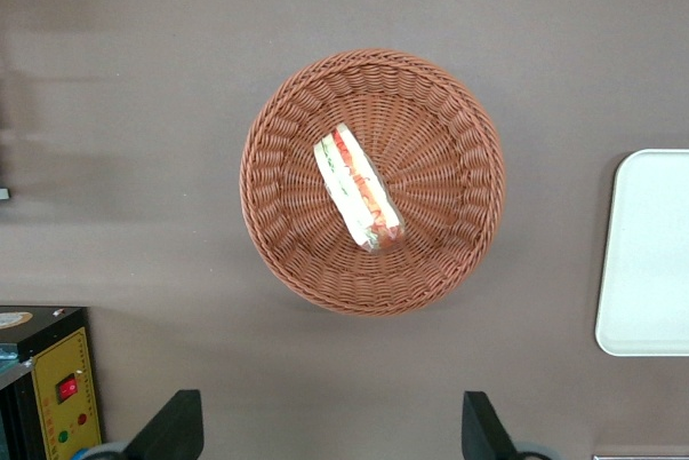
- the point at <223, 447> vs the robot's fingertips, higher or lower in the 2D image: Lower
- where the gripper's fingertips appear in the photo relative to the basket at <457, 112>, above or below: Below
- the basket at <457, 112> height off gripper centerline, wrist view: Up 15 centimeters
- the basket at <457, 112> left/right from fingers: Right 11 centimeters
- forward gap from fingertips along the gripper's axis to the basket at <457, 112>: 35 centimeters
